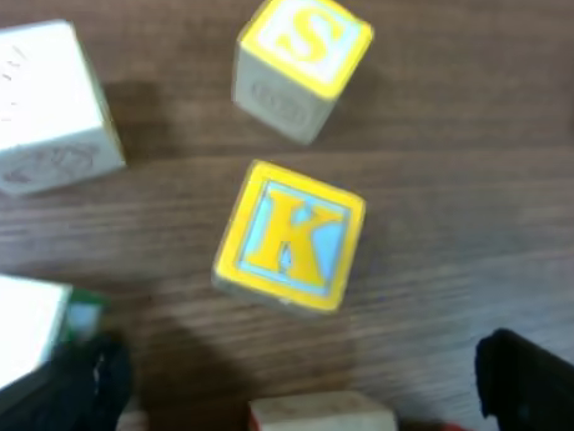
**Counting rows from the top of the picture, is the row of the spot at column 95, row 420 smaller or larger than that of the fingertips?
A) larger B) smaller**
A

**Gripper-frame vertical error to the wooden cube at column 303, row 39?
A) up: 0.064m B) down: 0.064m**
A

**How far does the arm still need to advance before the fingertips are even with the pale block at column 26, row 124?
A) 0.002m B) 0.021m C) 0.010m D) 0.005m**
B

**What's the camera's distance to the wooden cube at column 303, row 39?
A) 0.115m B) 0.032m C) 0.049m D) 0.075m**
A

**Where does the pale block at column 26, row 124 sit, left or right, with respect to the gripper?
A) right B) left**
B

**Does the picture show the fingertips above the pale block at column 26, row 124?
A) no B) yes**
A

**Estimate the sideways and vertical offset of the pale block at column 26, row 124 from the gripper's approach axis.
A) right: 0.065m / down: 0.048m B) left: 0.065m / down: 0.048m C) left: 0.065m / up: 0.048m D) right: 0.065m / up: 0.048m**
C

